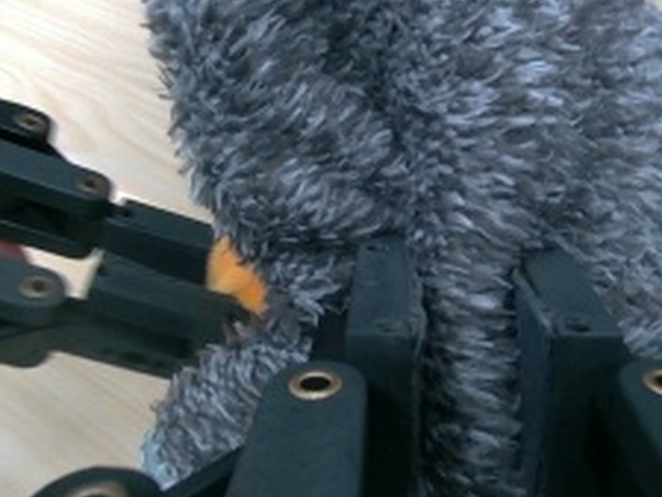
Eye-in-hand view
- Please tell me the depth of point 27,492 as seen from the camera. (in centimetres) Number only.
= 23.1
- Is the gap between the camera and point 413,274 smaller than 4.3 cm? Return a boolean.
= false
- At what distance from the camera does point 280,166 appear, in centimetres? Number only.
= 9.9
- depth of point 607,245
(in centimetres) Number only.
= 9.9
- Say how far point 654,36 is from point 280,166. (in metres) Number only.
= 0.067
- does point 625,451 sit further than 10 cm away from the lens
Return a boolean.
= false
